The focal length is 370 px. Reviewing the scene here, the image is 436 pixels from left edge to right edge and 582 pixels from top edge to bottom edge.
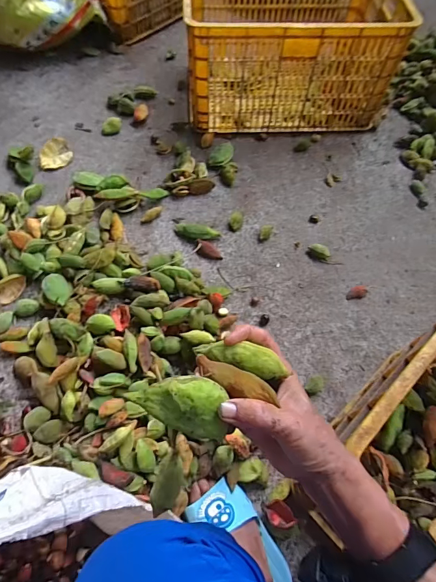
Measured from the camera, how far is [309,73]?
3.357 feet

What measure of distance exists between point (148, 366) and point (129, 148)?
728 millimetres

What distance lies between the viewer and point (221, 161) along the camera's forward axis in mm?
1072

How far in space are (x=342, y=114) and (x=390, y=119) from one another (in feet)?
0.621

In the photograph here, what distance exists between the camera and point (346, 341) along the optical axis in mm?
843

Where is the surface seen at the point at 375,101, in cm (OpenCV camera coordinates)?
(47.9, -57.3, 111.2)

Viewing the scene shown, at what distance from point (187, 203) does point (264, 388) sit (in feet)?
2.629

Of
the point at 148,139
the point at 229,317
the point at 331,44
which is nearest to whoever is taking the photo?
the point at 229,317

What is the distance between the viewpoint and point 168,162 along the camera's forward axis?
1101 millimetres

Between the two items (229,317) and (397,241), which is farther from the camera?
(397,241)

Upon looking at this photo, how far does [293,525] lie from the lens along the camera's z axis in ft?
2.128

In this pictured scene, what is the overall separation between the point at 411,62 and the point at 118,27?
3.577 feet

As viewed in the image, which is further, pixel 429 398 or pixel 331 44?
pixel 331 44

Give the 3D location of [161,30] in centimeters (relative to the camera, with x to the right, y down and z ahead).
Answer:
(-22.9, -104.4, 147.1)

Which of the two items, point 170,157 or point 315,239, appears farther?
point 170,157

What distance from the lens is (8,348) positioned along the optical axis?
2.580ft

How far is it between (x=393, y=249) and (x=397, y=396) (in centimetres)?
63.4

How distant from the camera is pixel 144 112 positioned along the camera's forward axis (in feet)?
3.921

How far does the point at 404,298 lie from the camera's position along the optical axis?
901mm

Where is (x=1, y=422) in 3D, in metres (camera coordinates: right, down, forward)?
(-0.440, 0.267, 0.746)

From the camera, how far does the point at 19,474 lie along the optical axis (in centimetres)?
52.9

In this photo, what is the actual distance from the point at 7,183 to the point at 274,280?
2.692ft

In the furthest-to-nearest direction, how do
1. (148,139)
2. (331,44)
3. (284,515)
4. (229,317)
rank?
(148,139) > (331,44) > (229,317) > (284,515)
